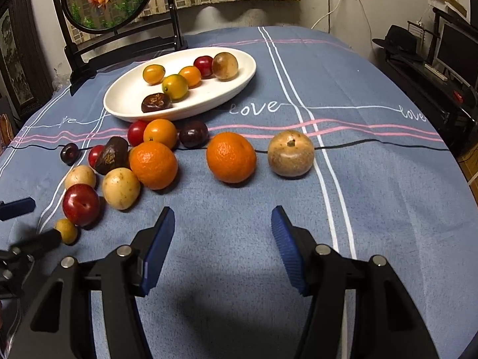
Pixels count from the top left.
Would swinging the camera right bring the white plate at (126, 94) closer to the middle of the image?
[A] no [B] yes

[A]

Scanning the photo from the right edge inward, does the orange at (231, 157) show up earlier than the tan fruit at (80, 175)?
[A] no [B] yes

[B]

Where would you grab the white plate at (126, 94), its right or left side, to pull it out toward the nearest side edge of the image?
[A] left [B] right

[A]

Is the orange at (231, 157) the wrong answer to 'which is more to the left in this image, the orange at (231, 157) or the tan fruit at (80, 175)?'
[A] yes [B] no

[A]

